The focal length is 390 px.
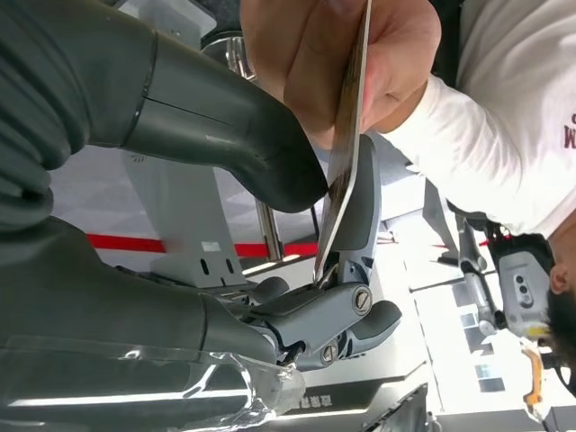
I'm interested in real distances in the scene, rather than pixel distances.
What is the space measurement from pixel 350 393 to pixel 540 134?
15.109 ft

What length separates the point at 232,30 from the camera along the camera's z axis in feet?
4.822

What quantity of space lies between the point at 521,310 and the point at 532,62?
1.283 m

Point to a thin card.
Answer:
(345, 170)

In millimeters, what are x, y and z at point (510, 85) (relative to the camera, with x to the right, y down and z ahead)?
(358, -210, 595)

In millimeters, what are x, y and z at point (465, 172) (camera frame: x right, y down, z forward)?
(261, -64, 549)

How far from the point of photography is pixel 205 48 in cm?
151.4

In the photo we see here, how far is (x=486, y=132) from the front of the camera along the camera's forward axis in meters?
0.531

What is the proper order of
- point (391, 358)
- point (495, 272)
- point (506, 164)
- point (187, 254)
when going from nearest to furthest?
1. point (506, 164)
2. point (187, 254)
3. point (495, 272)
4. point (391, 358)

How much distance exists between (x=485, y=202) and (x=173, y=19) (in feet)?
3.963

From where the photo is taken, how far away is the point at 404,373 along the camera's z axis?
179.96 inches

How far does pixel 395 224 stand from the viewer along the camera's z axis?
550.7 centimetres

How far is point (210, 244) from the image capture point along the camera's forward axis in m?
1.145

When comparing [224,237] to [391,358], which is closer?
[224,237]

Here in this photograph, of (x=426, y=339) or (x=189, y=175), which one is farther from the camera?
(x=426, y=339)

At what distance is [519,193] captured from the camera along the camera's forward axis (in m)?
0.574

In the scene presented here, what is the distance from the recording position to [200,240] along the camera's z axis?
112.7 centimetres

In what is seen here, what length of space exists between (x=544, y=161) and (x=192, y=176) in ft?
3.173
